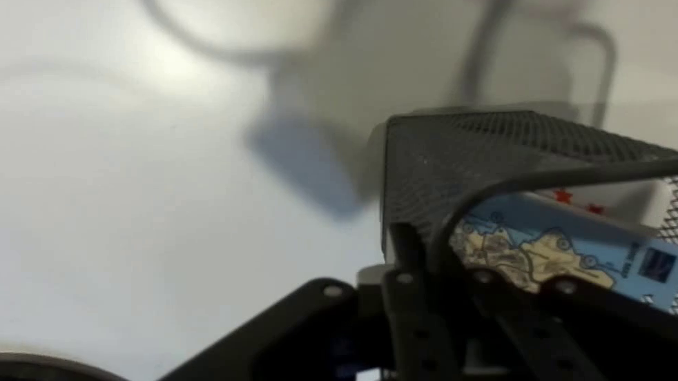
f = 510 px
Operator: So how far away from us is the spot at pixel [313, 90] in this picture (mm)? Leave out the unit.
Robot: 230
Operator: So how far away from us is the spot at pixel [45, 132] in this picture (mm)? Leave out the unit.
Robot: 219
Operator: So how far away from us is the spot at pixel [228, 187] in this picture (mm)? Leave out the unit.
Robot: 241
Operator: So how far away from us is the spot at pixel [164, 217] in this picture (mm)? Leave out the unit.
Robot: 242
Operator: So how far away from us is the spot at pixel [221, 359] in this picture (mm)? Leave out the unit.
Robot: 96
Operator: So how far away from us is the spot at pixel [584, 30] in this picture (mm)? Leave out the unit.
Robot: 240
